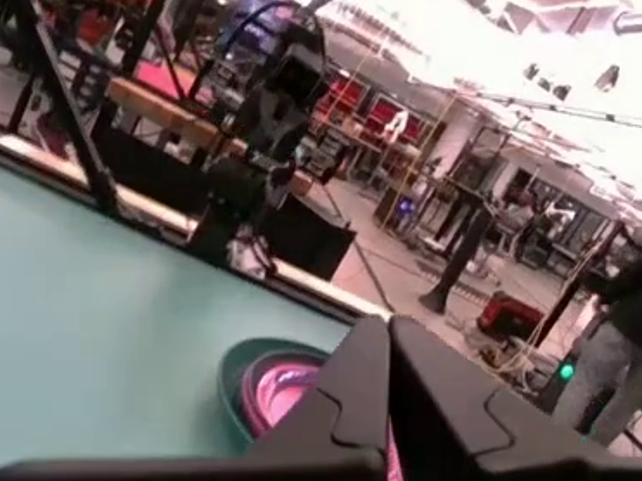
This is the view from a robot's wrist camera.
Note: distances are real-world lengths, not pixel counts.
distance pixel [495, 149] and pixel [559, 350]
Tell me briefly.
Answer: Looks like 2.07 m.
How much is the distance from pixel [601, 21] to pixel [450, 180]? Tell me briefly.
Answer: Roughly 1.99 m in a straight line.
what's the real distance pixel [514, 435] to pixel [584, 30]
Tell me briefly.
Answer: Approximately 6.12 m.
Can you tell how far pixel [514, 435] is from the camera? Tell me briefly.
Answer: Maybe 0.06 m.
Distance of pixel [559, 350] from the lens? Tell me briefly.
Answer: 4.64 m or so.
Determine whether pixel [601, 21] is located at a distance greater than 3.1 m from the camera.
Answer: Yes.
What's the distance from my viewpoint to pixel [450, 180]? Tell me briefly.
Answer: 5.66 m or so.
Quick one: depth of pixel [469, 47]? Answer in a sentence.
Answer: It's about 5.53 m away.
